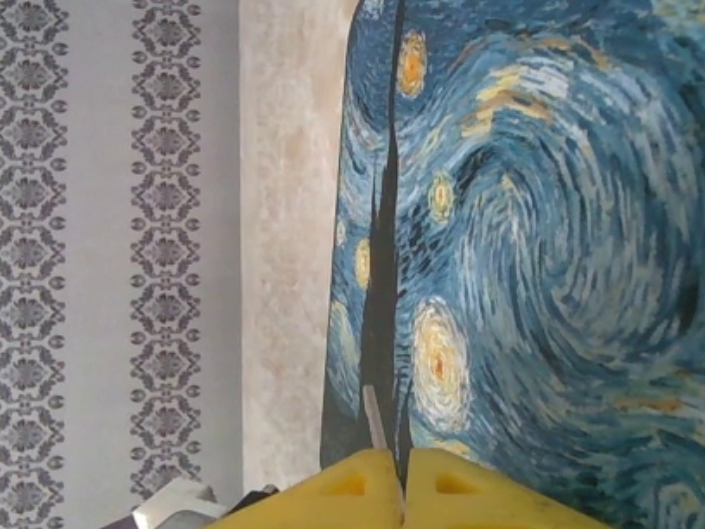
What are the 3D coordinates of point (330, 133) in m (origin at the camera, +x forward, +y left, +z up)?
(0.419, 0.013, 0.081)

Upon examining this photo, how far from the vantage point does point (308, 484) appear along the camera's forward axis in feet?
0.270

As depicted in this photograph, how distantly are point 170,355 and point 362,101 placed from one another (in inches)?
25.05

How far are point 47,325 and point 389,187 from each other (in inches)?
25.60

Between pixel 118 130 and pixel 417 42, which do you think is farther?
pixel 118 130

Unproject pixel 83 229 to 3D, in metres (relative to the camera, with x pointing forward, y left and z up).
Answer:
(0.714, 0.274, 0.037)

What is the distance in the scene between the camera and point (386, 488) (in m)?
0.081

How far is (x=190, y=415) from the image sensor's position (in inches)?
29.34

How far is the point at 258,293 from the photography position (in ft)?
2.041

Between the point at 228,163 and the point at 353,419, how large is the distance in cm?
63.9

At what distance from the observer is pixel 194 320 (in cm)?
74.9

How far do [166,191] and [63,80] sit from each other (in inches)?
5.95

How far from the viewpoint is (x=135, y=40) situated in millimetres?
732

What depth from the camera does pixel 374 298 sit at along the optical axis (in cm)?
14.4

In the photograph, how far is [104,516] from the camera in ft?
2.353

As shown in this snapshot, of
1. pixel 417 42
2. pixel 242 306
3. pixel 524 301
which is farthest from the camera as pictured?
pixel 242 306

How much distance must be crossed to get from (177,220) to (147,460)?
0.252 metres

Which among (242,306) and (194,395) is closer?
(242,306)

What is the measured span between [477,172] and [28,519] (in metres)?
0.727

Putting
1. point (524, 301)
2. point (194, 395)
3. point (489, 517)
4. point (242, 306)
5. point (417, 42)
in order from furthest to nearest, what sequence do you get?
point (194, 395)
point (242, 306)
point (417, 42)
point (524, 301)
point (489, 517)

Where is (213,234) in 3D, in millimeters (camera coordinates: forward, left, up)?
(756, 151, 34)

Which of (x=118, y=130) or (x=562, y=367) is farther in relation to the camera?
(x=118, y=130)

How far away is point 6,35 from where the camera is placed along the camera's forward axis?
2.266 ft
